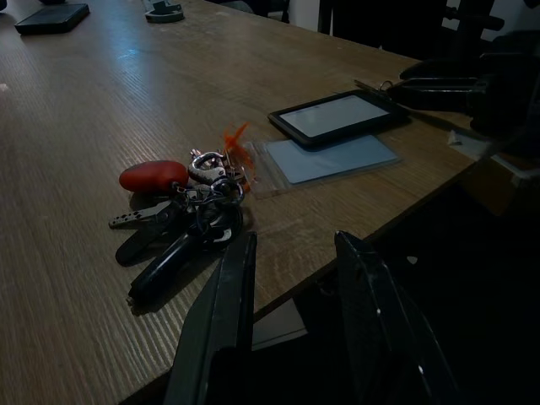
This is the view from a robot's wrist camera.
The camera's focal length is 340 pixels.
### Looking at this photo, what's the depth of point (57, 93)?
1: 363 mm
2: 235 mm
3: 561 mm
1

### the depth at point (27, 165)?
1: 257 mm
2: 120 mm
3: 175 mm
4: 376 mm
1

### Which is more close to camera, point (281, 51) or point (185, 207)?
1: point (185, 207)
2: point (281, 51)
1

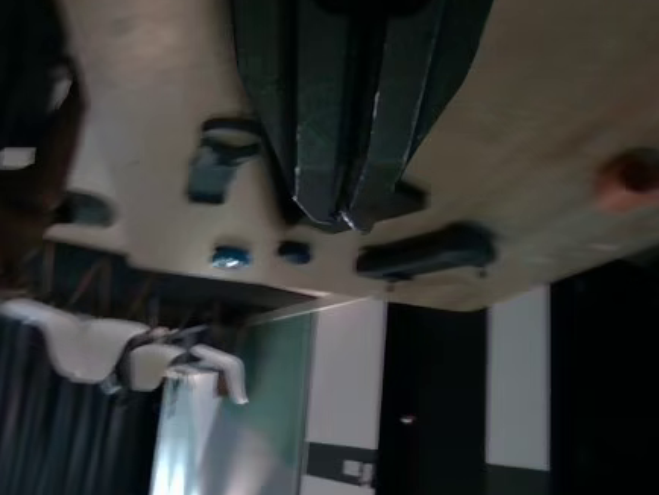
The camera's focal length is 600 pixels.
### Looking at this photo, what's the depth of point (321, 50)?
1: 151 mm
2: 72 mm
2

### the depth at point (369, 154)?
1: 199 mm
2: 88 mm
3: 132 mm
2

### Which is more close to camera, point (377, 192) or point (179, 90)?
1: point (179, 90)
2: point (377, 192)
2

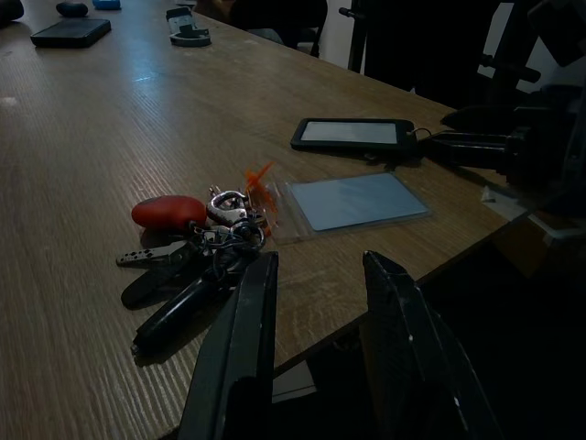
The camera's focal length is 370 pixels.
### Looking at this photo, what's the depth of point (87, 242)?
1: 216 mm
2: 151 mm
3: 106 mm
1

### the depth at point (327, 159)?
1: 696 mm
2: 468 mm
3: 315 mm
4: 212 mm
3

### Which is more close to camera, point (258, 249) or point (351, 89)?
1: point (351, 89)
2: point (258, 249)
2

